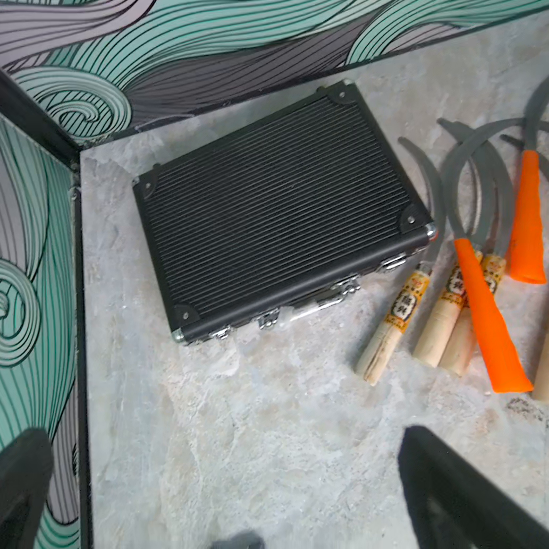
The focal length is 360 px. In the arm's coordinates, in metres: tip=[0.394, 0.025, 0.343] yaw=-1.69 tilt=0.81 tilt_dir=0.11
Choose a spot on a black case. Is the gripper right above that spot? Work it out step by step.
Black case: pixel (277, 216)
Where the gripper would land: (293, 378)
Gap right in the image ≈ -0.003 m
Gap up in the image ≈ 0.162 m
Image right, in the arm's axes = (cos(yaw), sin(yaw)) = (cos(-1.69), sin(-1.69)) = (-0.119, -0.993)
Image up, in the arm's axes = (-sin(yaw), cos(yaw)) = (0.993, -0.119)
Move = gap right · image right + gap up · image up = -0.003 · (-0.119, -0.993) + 0.162 · (0.993, -0.119) = (0.161, -0.016) m
Goal = tip + move = (0.394, 0.025) + (0.161, -0.016) = (0.555, 0.009) m
Length of the move = √(0.161² + (-0.016)²) = 0.162 m
Lined up (within 0.02 m)? 0.162 ≥ 0.02, so no
